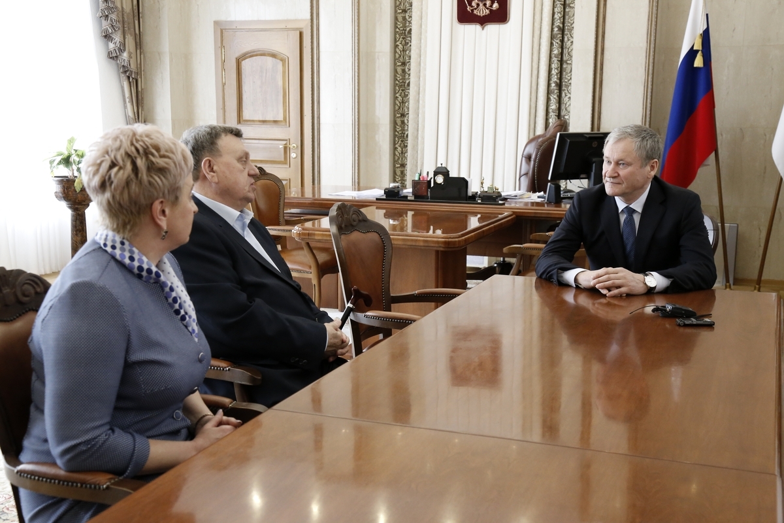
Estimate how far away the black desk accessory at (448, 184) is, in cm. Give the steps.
Edge pixels: (429, 189), (467, 189)
Actual size ≈ 26.0 cm
Size in pixels = 467 − 429 = 38 px
Focal length ≈ 740 px
Distance from the camera = focal length × actual size ÷ size in pixels = 740 × 26.0 ÷ 38 = 506.3 cm
